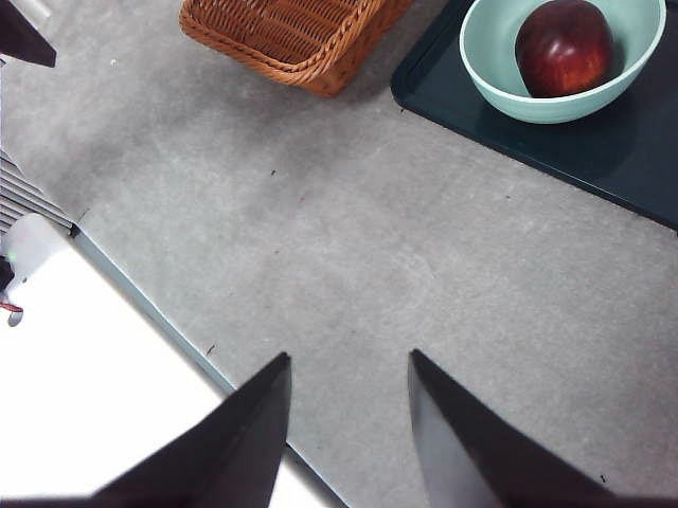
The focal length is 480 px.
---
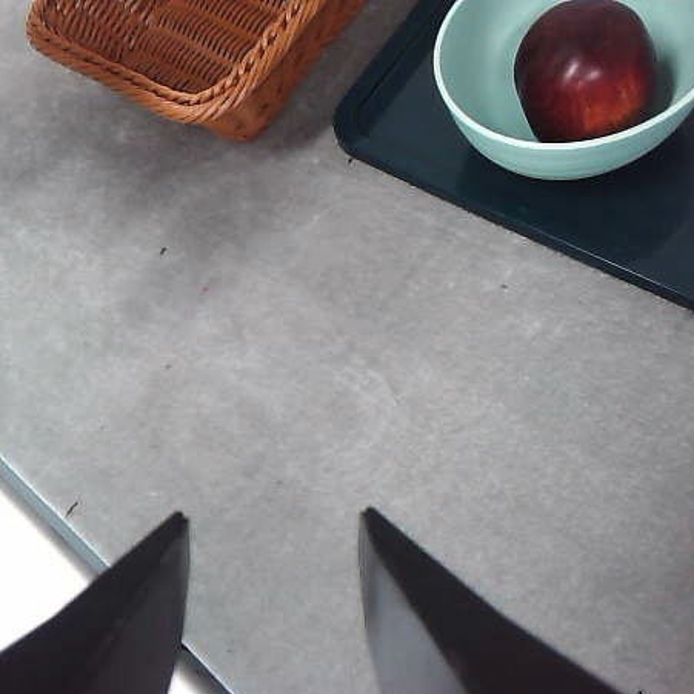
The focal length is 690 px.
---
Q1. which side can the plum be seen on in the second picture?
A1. right

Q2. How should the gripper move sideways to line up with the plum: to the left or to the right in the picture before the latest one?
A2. right

